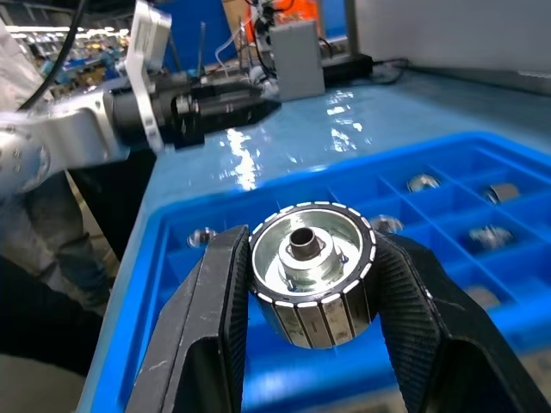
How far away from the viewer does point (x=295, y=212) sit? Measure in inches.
4.0
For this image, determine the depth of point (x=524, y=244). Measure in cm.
21.6
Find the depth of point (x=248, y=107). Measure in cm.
28.2
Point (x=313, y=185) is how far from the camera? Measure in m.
0.313
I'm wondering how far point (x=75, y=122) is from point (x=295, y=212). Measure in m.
0.238
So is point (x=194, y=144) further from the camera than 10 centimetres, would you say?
yes
